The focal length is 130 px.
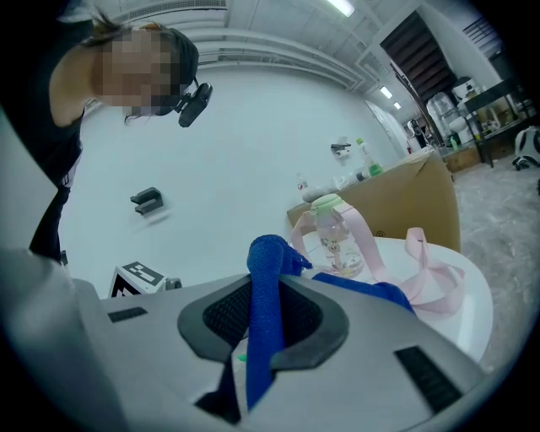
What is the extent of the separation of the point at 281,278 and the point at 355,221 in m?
0.177

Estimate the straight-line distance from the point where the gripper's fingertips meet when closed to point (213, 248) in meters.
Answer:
0.711

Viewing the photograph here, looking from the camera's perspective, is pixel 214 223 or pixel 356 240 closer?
pixel 356 240

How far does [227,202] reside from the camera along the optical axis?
0.795m

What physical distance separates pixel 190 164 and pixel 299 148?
0.910 metres

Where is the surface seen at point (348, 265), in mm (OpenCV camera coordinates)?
(169, 110, 229)

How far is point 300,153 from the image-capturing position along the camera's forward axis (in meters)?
1.055

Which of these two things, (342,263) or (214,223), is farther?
(214,223)

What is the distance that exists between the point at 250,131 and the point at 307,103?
3.402 ft

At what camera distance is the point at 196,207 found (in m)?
0.731

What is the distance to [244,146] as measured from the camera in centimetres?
90.5

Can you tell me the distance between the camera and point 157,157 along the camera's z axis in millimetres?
698

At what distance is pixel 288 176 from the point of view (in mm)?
967

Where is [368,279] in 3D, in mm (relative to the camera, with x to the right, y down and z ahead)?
(206, 137, 202)

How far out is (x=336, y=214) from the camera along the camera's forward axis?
8.75 inches

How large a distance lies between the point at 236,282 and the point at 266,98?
5.379 feet

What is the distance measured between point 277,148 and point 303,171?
11.58 inches

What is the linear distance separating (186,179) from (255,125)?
2.393ft

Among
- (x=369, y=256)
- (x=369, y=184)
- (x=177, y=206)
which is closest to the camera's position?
(x=369, y=256)

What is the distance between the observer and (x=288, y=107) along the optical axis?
1.164m

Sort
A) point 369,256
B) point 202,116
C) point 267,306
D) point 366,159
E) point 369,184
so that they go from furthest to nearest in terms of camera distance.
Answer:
point 202,116
point 366,159
point 369,184
point 369,256
point 267,306

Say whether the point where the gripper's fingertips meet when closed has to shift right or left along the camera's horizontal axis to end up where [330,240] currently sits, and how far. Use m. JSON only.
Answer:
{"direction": "right", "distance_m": 0.135}

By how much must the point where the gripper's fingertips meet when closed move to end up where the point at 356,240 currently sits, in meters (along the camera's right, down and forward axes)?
(0.164, -0.004, 0.089)

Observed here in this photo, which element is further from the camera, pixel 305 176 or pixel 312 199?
pixel 305 176

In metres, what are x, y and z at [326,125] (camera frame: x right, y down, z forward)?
(0.732, -1.075, 1.298)

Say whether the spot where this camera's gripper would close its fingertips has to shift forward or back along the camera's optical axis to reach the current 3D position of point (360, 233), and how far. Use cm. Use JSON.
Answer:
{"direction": "forward", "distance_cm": 8.4}

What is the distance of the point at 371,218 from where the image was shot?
0.359 m
